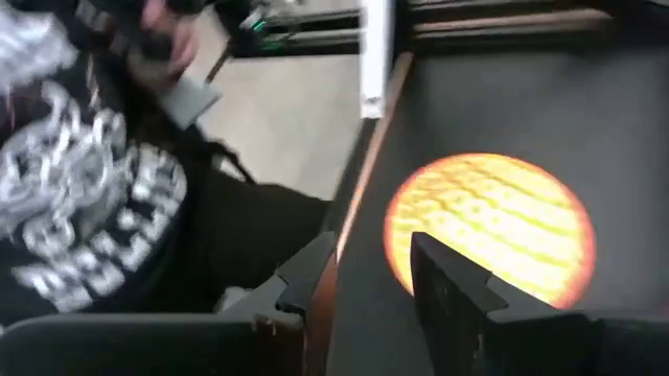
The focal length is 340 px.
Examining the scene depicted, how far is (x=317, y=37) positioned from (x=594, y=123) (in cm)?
33.7

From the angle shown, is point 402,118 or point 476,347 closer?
point 476,347

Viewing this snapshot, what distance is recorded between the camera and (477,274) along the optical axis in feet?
0.245

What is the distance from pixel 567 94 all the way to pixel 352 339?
263 millimetres

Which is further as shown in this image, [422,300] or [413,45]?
[413,45]

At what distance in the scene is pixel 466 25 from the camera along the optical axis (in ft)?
1.198

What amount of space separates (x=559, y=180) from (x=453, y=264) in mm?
213

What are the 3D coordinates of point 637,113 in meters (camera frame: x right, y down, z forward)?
(0.226, -0.057, 0.251)

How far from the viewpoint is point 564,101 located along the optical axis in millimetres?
277

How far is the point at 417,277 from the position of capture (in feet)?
0.319

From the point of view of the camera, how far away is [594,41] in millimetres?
302

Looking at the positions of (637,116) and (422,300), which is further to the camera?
(637,116)

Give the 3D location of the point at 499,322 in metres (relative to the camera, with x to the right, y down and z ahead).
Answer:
(0.028, 0.023, 0.058)

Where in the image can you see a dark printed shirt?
(89,198)

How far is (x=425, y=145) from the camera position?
302 mm

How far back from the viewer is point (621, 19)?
1.003ft

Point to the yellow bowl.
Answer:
[491, 226]

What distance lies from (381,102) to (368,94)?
0.068 ft

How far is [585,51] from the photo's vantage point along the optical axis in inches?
11.76
